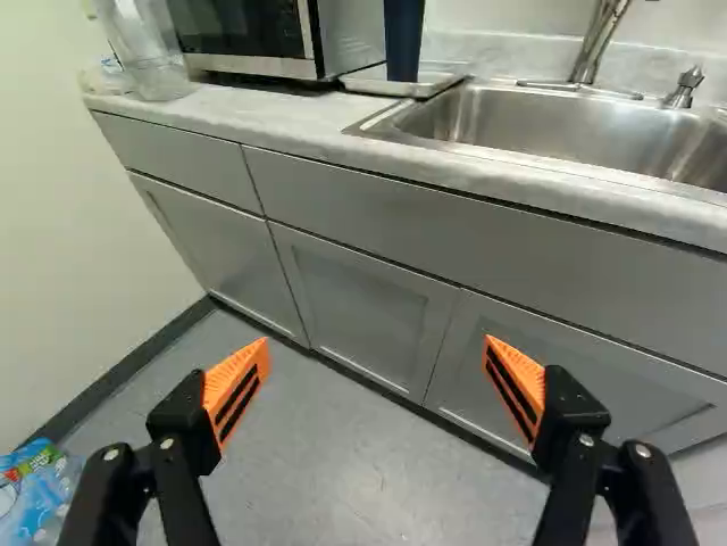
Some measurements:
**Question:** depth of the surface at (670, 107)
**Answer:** 20.4 in

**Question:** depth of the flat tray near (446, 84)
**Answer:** 23.0 in

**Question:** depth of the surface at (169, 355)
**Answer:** 41.7 in

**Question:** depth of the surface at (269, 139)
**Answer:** 18.3 in

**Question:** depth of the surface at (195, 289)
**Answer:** 45.8 in

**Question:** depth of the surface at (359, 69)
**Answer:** 25.8 in

